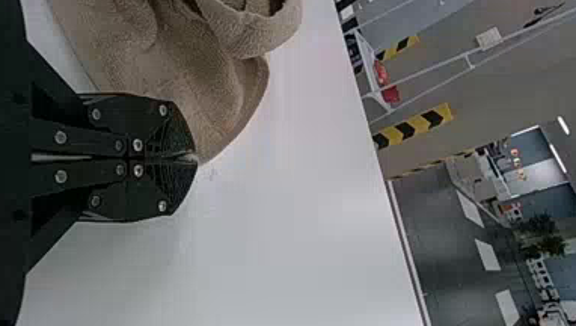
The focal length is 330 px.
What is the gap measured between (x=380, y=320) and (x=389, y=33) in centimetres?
247.8

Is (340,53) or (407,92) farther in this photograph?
(407,92)

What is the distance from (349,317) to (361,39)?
2.208m

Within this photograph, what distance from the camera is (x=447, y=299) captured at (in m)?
3.221

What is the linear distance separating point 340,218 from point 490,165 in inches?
399.76

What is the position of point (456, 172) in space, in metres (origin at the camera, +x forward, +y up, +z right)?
(6.270, -0.192, 3.317)

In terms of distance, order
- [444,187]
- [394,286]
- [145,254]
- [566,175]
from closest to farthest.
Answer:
[145,254], [394,286], [444,187], [566,175]

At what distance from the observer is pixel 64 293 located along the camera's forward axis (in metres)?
0.150

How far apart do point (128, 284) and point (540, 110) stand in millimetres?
2680

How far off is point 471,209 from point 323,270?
7.646 metres

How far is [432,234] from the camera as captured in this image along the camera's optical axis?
3648 millimetres

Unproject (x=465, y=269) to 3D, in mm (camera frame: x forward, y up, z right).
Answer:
(4314, -1438, 2400)

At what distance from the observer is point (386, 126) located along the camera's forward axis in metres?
2.236

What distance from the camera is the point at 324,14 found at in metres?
0.586

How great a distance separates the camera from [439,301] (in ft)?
9.879

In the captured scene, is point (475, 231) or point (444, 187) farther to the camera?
point (475, 231)

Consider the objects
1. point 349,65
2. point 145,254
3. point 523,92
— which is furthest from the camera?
point 523,92

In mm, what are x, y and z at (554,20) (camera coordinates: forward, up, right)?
(1577, 731, 1364)

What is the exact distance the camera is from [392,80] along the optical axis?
2314 millimetres

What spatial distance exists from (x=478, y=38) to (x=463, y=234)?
4.091 meters

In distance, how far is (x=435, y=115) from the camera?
2061 millimetres

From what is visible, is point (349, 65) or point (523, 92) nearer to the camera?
point (349, 65)

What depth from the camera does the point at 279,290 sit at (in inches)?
9.64
